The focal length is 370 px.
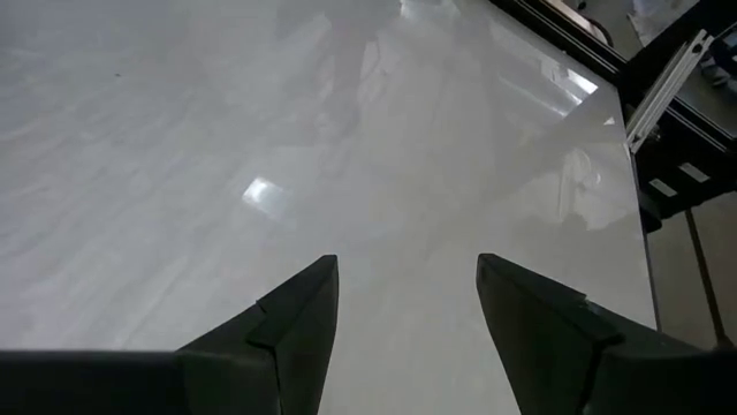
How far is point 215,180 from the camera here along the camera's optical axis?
0.659 ft

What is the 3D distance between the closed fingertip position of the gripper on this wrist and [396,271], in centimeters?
11.0

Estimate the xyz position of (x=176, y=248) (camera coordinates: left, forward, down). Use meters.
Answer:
(0.093, 0.176, 0.017)

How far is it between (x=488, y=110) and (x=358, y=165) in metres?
0.162

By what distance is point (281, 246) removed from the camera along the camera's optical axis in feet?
0.649

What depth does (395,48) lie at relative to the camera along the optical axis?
328 millimetres

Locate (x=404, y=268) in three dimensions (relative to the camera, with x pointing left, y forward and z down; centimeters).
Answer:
(-2.0, 22.2, 3.3)

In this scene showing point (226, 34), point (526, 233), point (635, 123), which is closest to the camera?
point (226, 34)

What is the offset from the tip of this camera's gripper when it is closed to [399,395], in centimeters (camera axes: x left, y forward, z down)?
(-0.4, 7.6, 7.2)

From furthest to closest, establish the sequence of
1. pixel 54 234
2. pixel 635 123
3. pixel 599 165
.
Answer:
pixel 635 123 → pixel 599 165 → pixel 54 234

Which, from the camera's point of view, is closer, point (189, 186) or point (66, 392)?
point (66, 392)

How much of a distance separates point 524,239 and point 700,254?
258.6cm

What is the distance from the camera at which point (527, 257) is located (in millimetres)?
268

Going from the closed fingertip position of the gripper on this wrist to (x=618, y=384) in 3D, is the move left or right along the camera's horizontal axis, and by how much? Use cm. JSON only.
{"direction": "right", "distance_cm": 2.6}

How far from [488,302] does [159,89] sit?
0.214 meters

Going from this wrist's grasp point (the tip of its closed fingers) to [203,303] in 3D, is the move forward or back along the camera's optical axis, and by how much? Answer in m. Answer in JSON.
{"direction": "forward", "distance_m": 0.060}

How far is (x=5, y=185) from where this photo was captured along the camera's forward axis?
0.161 meters

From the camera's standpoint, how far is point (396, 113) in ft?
0.939

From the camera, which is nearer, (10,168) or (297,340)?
(297,340)

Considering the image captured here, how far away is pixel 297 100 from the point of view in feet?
0.827

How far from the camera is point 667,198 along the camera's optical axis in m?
0.565

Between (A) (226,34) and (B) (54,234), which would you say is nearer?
(B) (54,234)

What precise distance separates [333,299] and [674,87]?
19.91 inches

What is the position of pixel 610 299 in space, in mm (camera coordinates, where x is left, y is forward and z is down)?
(-183, 282, 66)

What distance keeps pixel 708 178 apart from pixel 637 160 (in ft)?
0.305

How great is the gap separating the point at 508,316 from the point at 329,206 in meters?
0.149

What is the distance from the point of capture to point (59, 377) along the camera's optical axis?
0.035 meters
